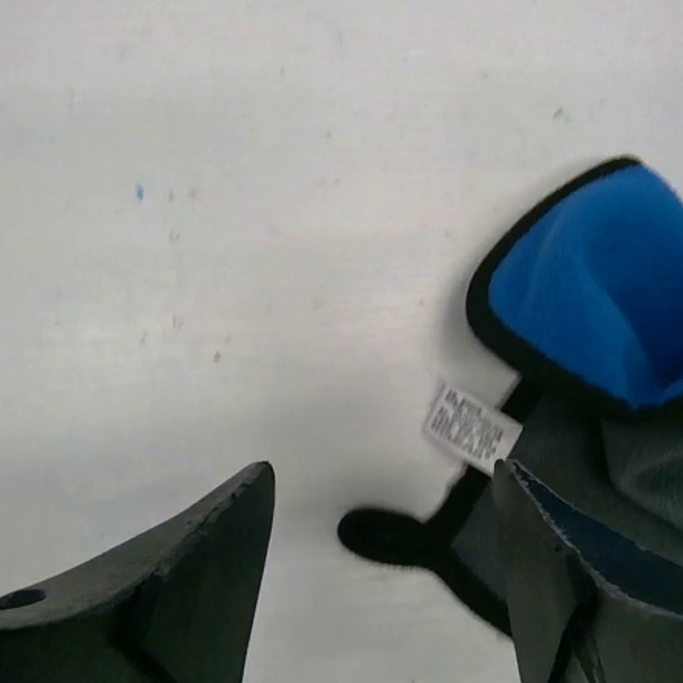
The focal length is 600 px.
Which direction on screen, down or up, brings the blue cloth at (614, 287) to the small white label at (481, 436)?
down
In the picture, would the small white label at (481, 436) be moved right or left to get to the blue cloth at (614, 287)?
right
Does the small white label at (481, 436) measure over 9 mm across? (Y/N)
Y
